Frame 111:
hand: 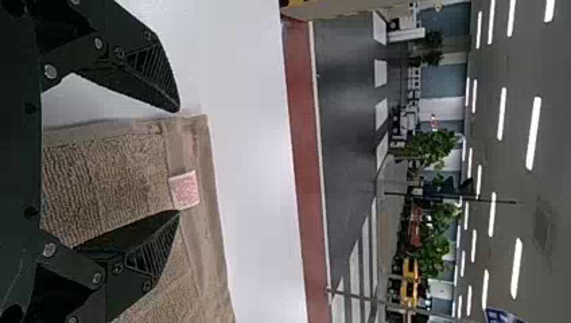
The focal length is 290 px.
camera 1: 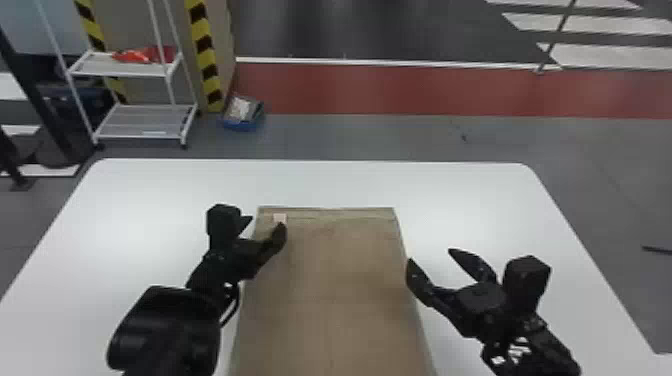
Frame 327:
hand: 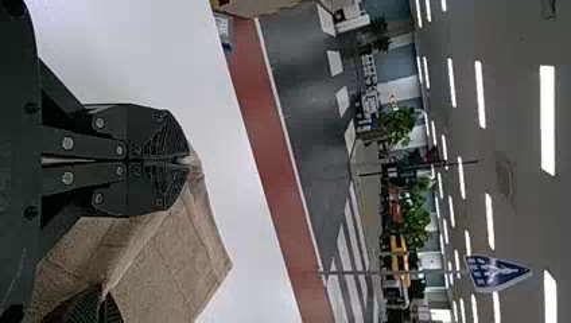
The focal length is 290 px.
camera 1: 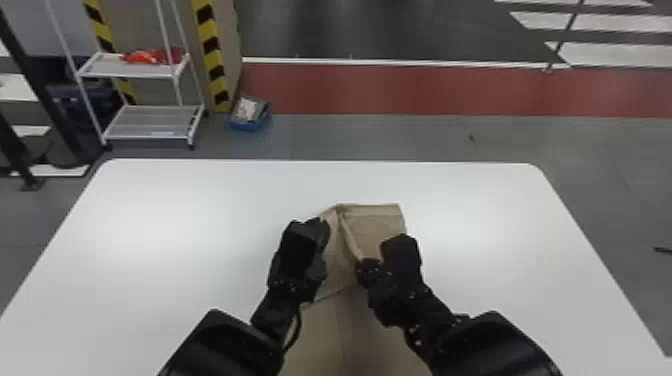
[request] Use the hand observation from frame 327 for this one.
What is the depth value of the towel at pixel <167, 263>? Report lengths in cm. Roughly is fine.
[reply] 31 cm
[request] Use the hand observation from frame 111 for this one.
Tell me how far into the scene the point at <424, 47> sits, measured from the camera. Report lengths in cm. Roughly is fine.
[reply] 1244 cm
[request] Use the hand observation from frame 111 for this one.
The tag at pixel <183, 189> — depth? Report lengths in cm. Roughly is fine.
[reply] 22 cm
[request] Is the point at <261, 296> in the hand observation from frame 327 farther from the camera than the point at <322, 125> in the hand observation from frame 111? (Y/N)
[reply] N
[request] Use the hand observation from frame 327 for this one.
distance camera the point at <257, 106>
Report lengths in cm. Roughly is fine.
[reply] 254 cm
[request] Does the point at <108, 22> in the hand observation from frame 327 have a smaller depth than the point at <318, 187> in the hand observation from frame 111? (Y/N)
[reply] Y
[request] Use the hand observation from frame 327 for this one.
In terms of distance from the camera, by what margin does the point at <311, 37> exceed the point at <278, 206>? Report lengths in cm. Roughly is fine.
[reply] 250 cm
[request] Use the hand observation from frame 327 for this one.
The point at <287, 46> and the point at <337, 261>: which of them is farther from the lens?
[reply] the point at <337, 261>
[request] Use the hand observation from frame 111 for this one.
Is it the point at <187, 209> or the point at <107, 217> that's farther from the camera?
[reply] the point at <187, 209>
